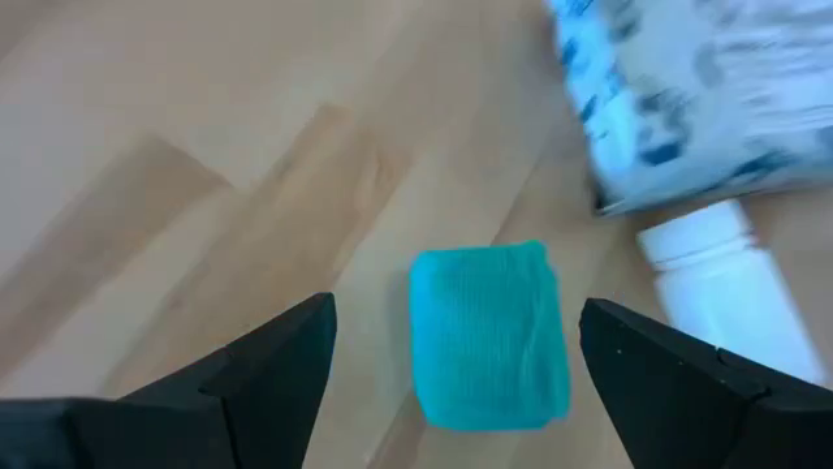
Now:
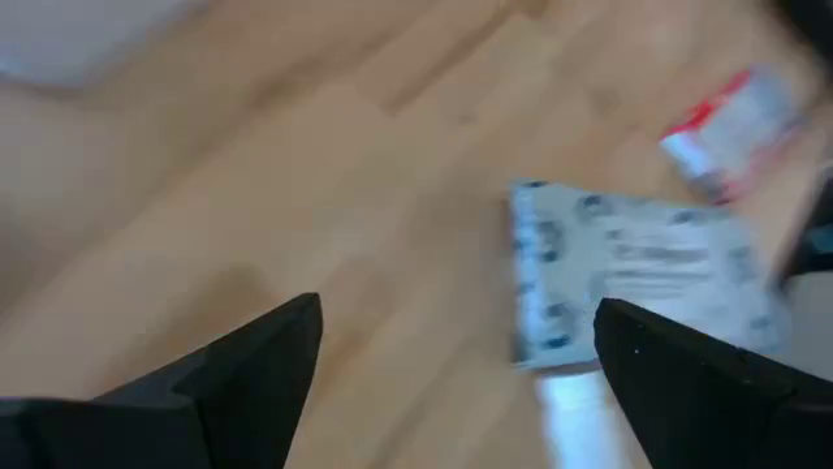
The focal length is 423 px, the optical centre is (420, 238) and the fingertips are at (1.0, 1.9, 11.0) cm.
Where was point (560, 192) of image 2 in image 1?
out of view
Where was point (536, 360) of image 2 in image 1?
[633, 195]
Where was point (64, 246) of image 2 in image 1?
out of view
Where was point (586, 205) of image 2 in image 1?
out of view
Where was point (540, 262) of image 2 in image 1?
[610, 43]
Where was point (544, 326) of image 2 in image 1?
[640, 126]
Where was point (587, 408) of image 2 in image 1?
[729, 253]
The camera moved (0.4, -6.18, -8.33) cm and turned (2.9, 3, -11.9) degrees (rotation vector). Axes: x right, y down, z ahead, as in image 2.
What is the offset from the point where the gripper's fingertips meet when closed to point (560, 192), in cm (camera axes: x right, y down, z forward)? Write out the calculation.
Match in image 1: out of view, so can't triangulate
Estimated depth ≈ 26.1 cm
Right of the camera = (x − centre x) × depth / focal length = (560 − 420) × 26.1 / 423 = 8.6 cm
Down from the camera = (y − centre y) × depth / focal length = (192 − 238) × 26.1 / 423 = -2.8 cm
Offset = (right, down, depth) − fingertips = (8.6, -2.8, 26.1) − (1.0, 1.9, 11.0) = (7.6, -4.7, 15.1) cm
Between the fingers? no
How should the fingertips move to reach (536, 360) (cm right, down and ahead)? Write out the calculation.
Match in image 1: (633, 195)
Lens distortion: small
With the camera's turn undone = (633, 195) rotated by (-2.9, -3, 11.9) degrees = (608, 259)
Disparity in y = 259 − 360 = -101 px
Pixels from centre = 259 − 238 = 21 px
Depth = (focal length × move down − pixels from centre × move ahead) / disparity = (423 × (-6.18) − 21 × (-8.33)) / (-101) = (-2614.14 − (-174.93)) / (-101) = -2439.21 / (-101) = 24.2 cm
Right of the camera = (x − centre x) × depth / focal length = (536 − 420) × 24.2 / 423 = 6.6 cm
Down from the camera = (y − centre y) × depth / focal length = (360 − 238) × 24.2 / 423 = 7.0 cm
Offset = (right, down, depth) − fingertips = (6.6, 7.0, 24.2) − (1.0, 1.9, 11.0) = (5.6, 5.1, 13.2) cm
Between the fingers? no
